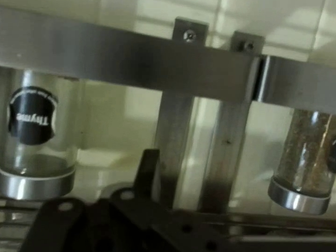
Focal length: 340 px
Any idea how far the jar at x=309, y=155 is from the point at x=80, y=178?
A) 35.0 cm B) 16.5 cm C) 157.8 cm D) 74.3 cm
B
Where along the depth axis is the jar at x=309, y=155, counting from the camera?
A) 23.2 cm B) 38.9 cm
A
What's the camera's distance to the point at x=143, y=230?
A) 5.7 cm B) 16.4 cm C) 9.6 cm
C
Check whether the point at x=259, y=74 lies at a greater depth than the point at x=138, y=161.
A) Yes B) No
B
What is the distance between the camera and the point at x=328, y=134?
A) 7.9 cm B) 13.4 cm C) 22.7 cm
C
